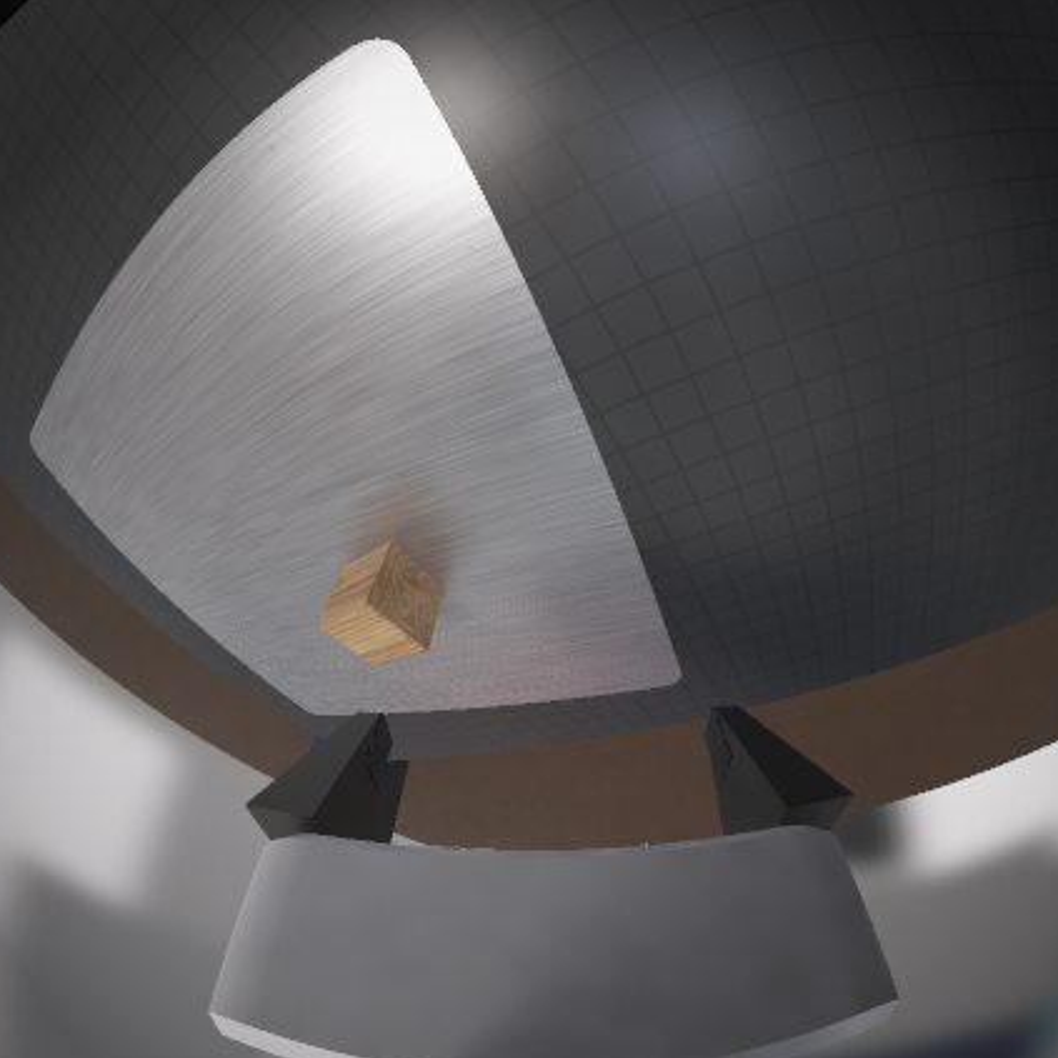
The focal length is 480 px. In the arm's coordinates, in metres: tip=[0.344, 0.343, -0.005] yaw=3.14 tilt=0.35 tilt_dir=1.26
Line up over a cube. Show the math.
Cube: at (383, 606)
Going straight down, the gripper lands at: (570, 506)
Error right in the picture ≈ -0.076 m
Error up in the picture ≈ -0.031 m
Picture right, in the arm's axes = (cos(yaw), sin(yaw)) = (cos(3.14), sin(3.14)) = (-1.000, 0.002)
Picture up, in the arm's axes = (-sin(yaw), cos(yaw)) = (-0.002, -1.000)
Move = error right * picture right + error up * picture up = -0.076 * (-1.000, 0.002) + (-0.031) * (-0.002, -1.000) = (0.076, 0.031) m
New position = tip + move = (0.344, 0.343) + (0.076, 0.031) = (0.420, 0.374) m
Distance to move = sqrt(0.076^2 + 0.031^2) = 0.082 m
Lined up already (within 0.02 m)? 0.082 >= 0.02, so no
